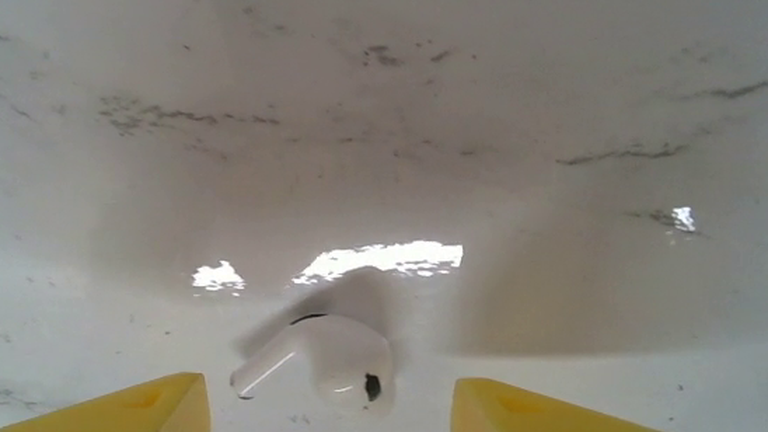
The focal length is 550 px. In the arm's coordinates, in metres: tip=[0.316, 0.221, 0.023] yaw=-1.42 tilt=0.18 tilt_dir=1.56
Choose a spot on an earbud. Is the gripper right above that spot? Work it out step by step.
Earbud: at (351, 359)
Where the gripper would land: (338, 366)
Offset right in the picture ≈ 0.002 m
Offset up in the picture ≈ 0.001 m
Picture right, in the arm's axes = (cos(yaw), sin(yaw)) = (cos(-1.42), sin(-1.42)) = (0.150, -0.989)
Picture up, in the arm's axes = (-sin(yaw), cos(yaw)) = (0.989, 0.150)
Move = offset right * picture right + offset up * picture up = 0.002 * (0.150, -0.989) + 0.001 * (0.989, 0.150) = (0.001, -0.002) m
New position = tip + move = (0.316, 0.221) + (0.001, -0.002) = (0.317, 0.219) m
Distance to move = sqrt(0.001^2 + (-0.002)^2) = 0.002 m
Lined up (within 0.02 m)? 0.002 < 0.02, so yes
